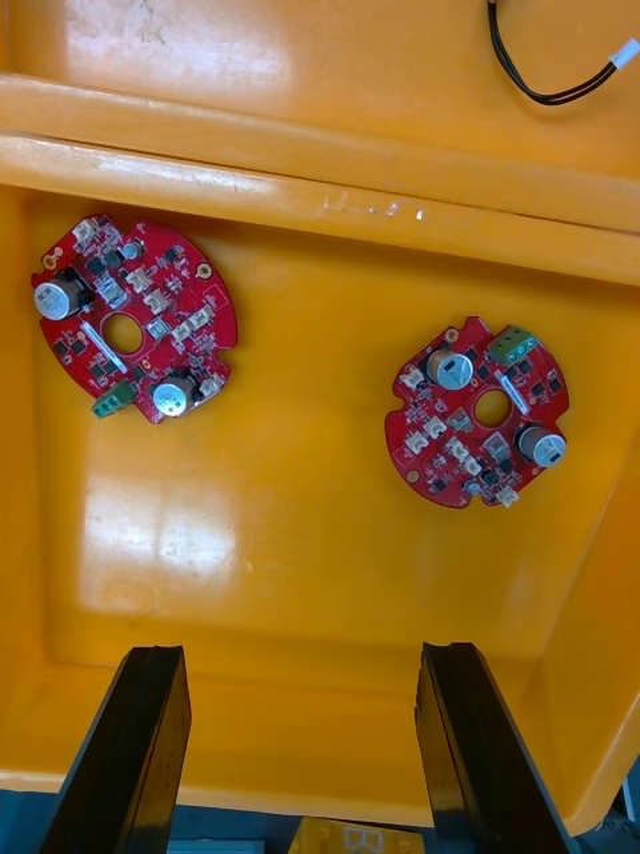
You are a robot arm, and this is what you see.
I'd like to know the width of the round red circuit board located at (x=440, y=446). About 3.6 inches.
